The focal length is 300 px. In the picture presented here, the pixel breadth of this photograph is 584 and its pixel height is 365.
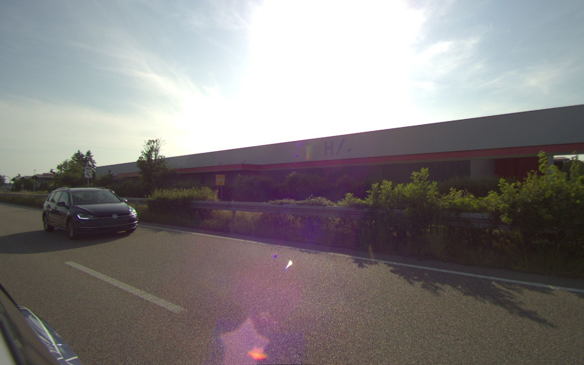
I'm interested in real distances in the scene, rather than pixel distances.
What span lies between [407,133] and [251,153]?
27737mm

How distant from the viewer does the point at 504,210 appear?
5.87m

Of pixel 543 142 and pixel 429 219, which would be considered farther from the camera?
pixel 543 142

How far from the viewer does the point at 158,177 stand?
2270 inches

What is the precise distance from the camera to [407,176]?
3758 centimetres

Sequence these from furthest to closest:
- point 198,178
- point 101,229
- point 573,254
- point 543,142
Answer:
1. point 198,178
2. point 543,142
3. point 101,229
4. point 573,254

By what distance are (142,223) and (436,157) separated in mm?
33143

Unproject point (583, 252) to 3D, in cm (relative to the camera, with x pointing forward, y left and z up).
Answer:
(516, -503, -118)

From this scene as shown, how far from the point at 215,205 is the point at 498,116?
107 feet

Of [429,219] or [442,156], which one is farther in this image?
[442,156]

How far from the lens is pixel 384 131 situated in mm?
39373

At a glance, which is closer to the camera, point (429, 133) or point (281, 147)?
point (429, 133)

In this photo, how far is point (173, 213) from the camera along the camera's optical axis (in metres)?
12.7

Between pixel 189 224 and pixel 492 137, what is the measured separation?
109ft

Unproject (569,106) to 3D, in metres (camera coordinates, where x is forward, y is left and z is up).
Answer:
(28.15, -26.16, 6.75)

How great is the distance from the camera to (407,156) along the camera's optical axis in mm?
37651

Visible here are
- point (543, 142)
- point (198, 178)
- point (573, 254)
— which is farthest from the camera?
point (198, 178)

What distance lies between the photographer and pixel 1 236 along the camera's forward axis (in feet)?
31.4

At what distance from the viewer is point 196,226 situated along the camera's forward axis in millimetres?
10588

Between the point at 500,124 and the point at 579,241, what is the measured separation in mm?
32080

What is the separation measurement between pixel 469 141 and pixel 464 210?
31840mm

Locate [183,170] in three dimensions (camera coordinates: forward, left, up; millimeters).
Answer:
(61774, 21135, 2115)

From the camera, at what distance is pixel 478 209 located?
20.8 ft
